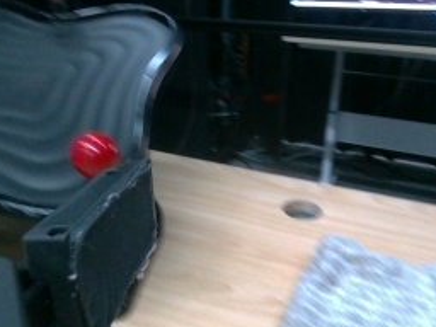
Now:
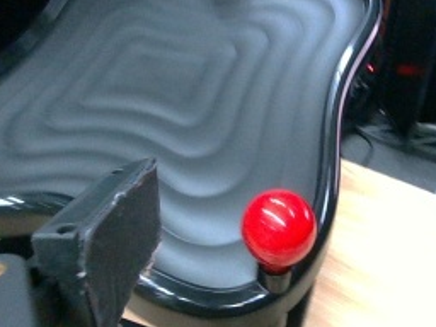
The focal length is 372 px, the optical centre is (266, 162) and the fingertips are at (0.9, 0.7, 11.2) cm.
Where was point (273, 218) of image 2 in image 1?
[90, 148]
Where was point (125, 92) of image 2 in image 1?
out of view
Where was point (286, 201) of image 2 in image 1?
[101, 139]
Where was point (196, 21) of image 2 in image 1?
[40, 49]
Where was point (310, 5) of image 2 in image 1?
[133, 35]
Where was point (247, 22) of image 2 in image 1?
[84, 48]
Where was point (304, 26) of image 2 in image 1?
[128, 49]
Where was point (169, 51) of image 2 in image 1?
[18, 72]
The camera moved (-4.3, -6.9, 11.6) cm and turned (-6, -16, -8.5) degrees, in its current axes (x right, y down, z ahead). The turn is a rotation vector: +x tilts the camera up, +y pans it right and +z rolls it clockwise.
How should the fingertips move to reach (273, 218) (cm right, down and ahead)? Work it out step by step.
In image 1: (90, 148)
Lens distortion: small
Without the rotation = (90, 148) rotated by (6, 16, 8.5) degrees = (210, 95)
Shift in y = 95 - 218 = -123 px
Pixels from centre = 95 - 162 = -67 px
Depth = (focal length * move down - pixels from centre * move ahead) / shift = (372 * (-6.9) - (-67) * 11.6) / (-123) = (-2566.8 - (-777.2)) / (-123) = -1789.6 / (-123) = 14.5 cm
Right of the camera = (x - centre x) * depth / focal length = (273 - 266) * 14.5 / 372 = 0.3 cm
Down from the camera = (y - centre y) * depth / focal length = (218 - 162) * 14.5 / 372 = 2.2 cm
From the fingertips = (right, down, depth) - fingertips = (0.3, 2.2, 14.5) - (0.9, 0.7, 11.2) = (-0.6, 1.5, 3.3) cm
Between the fingers? no
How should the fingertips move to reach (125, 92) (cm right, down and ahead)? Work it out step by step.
In image 1: out of view, so can't triangulate
Depth by eye: about 26.1 cm
Right of the camera = (x - centre x) * depth / focal length = (125 - 266) * 26.1 / 372 = -9.9 cm
Down from the camera = (y - centre y) * depth / focal length = (92 - 162) * 26.1 / 372 = -4.9 cm
From the fingertips = (right, down, depth) - fingertips = (-9.9, -4.9, 26.1) - (0.9, 0.7, 11.2) = (-10.8, -5.6, 14.9) cm
Between the fingers? no
